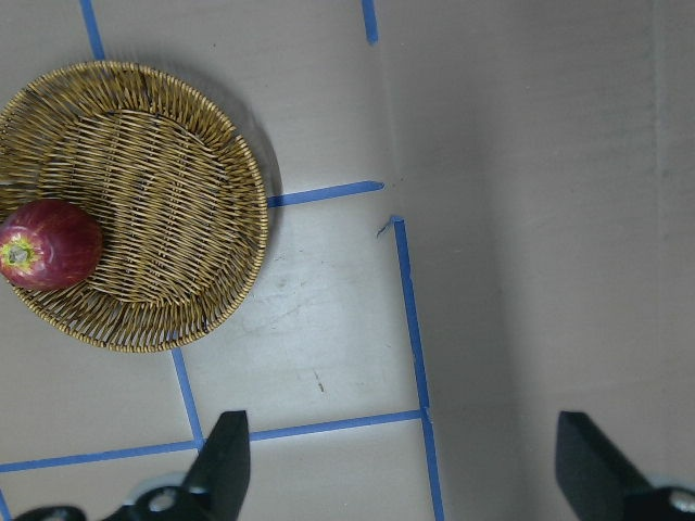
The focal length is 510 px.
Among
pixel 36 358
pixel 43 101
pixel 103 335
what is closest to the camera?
pixel 43 101

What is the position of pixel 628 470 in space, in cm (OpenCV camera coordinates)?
(5.9, 4.6, 11.1)

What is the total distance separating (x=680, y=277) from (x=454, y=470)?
0.301 metres

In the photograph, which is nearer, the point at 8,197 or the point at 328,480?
the point at 8,197

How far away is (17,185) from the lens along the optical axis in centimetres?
45.8

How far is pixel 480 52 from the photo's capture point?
1.437 feet

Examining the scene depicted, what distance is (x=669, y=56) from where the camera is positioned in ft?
1.429

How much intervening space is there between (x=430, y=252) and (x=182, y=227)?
0.769 ft

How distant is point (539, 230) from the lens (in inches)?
18.79

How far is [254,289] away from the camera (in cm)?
49.6

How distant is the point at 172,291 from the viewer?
49.0 centimetres

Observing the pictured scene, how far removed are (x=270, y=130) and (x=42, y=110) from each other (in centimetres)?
19.6

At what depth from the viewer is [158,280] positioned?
48.7 centimetres

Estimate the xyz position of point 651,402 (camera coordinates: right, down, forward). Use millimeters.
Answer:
(305, 147, 524)

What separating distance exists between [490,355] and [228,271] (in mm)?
271

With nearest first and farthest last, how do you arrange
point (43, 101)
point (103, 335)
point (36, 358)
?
point (43, 101) < point (103, 335) < point (36, 358)

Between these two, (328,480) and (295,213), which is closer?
(295,213)

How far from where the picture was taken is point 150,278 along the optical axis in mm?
488

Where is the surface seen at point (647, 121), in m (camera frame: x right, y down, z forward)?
(0.259, -0.124, 0.450)

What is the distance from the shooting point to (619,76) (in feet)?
1.445

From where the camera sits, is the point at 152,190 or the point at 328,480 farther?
the point at 328,480

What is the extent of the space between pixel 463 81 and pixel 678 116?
19.4 centimetres

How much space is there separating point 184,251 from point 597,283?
398 mm
